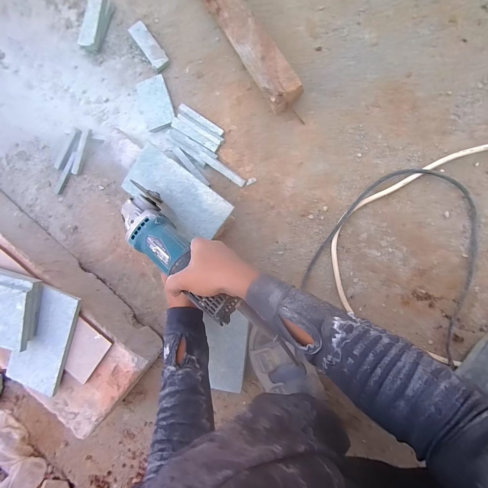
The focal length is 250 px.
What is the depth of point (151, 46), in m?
0.499
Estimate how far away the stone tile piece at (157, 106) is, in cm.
51.0
